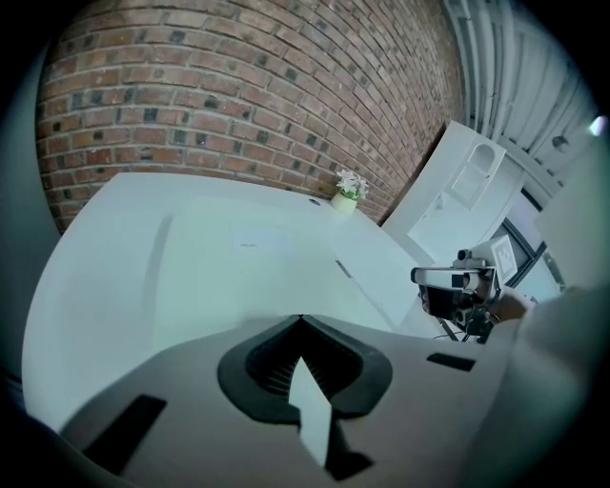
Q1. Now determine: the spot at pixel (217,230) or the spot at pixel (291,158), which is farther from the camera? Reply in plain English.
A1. I'd go with the spot at pixel (291,158).

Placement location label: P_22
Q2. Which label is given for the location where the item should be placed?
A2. The item should be placed at the location labelled P_22.

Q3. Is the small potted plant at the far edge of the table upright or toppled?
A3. Upright

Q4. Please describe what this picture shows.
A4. A wide-angle view from a gripper shows a mostly bare white table against a brick wall, with a small potted plant at its far edge and a dark mechanical device to the right.

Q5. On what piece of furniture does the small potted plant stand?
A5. Table

